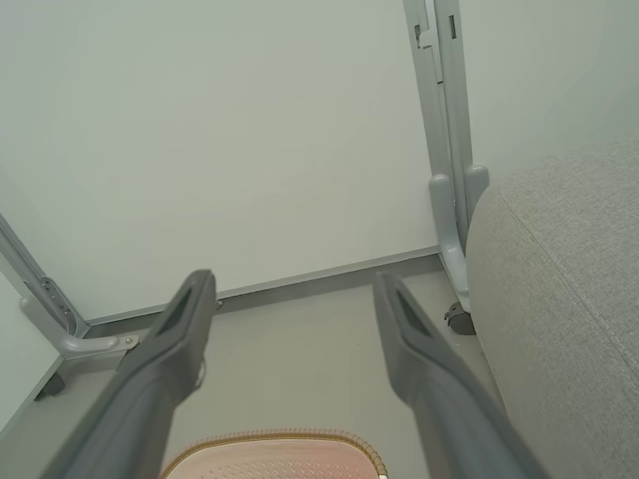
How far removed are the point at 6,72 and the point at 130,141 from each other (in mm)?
265

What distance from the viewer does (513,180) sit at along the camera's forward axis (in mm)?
503

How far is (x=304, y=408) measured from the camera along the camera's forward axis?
0.700 metres

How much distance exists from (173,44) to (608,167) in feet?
2.184

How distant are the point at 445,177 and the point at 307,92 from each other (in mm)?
305

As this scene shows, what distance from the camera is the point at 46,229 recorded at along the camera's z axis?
884 millimetres

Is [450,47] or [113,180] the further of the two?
[113,180]

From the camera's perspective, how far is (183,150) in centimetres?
78.4

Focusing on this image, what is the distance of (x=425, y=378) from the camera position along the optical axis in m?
0.081

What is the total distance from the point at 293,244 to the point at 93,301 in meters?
0.566

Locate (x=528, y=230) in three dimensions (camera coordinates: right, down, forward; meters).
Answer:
(0.207, -0.008, 0.421)

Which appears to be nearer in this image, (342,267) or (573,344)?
(573,344)

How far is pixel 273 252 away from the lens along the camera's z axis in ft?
2.946

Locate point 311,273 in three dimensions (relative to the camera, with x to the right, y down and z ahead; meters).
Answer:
(-0.020, 0.080, 0.924)

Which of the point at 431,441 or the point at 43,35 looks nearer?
the point at 431,441

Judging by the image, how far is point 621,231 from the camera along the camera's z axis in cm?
34.8

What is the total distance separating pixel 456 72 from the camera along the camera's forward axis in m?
0.709

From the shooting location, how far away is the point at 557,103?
0.727 m

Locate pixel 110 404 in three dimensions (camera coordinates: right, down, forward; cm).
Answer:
(-3.8, 3.0, 6.7)

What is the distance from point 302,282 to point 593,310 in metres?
0.765

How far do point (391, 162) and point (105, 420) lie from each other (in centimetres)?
76.6

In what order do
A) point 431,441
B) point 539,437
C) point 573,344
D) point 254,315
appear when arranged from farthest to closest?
point 254,315 → point 539,437 → point 573,344 → point 431,441

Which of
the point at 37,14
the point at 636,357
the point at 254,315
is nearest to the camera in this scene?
the point at 636,357
